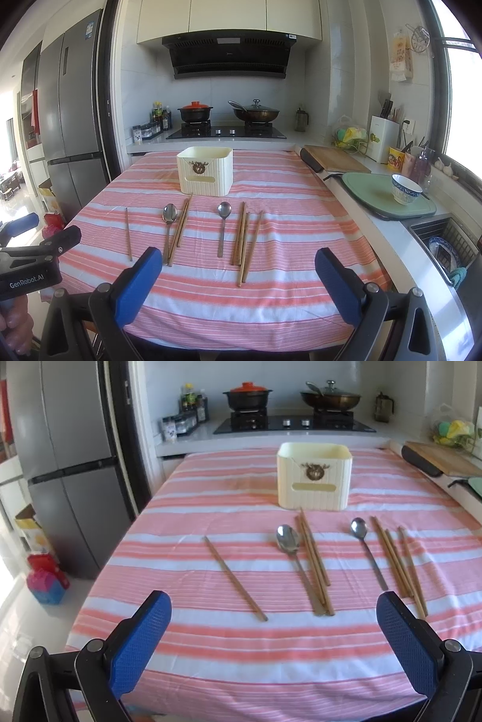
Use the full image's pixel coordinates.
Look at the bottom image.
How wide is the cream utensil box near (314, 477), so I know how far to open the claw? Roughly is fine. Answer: 16 centimeters
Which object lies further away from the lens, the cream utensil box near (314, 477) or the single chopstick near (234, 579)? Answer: The cream utensil box
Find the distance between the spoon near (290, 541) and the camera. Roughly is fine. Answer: 44 centimeters
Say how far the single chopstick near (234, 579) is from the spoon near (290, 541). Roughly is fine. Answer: 13 centimeters
